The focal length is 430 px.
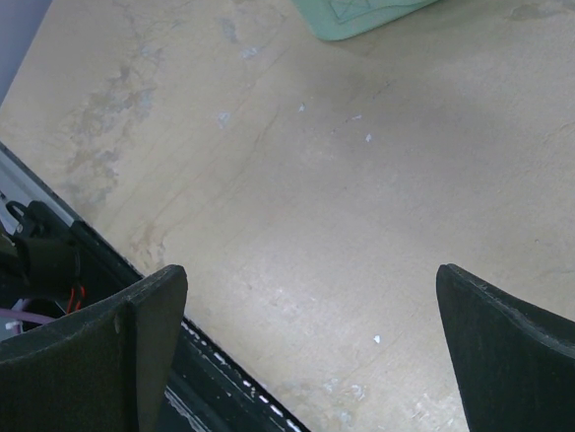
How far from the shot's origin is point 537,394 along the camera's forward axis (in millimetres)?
80

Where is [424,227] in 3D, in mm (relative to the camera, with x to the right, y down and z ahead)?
(108, 9, 328)

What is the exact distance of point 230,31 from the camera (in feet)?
1.44

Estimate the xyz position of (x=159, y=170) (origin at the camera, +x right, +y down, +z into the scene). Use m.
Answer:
(-0.132, -0.048, 0.458)

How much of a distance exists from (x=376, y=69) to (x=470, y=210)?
0.14 meters

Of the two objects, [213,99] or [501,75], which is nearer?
[501,75]

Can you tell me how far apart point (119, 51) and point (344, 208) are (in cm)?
33.6

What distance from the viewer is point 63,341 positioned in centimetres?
8.3

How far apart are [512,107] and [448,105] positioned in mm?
47

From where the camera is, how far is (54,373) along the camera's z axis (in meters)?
0.08

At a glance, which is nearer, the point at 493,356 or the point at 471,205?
the point at 493,356

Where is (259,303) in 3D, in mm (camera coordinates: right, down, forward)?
(-25, 78, 385)

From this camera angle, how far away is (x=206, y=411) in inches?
15.30

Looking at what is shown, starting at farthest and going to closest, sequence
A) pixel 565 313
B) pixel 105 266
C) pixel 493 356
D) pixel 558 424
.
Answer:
pixel 105 266, pixel 565 313, pixel 493 356, pixel 558 424

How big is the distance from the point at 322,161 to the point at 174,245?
0.17m

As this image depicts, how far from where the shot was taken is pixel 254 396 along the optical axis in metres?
0.37

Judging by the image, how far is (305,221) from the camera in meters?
0.38

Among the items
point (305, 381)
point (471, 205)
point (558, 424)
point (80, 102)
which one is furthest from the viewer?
point (80, 102)

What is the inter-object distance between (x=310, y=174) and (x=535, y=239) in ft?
0.61

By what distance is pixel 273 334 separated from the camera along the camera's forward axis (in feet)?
1.23

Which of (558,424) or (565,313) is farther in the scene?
(565,313)

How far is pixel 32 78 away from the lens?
1.889ft

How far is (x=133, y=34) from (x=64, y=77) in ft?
0.38
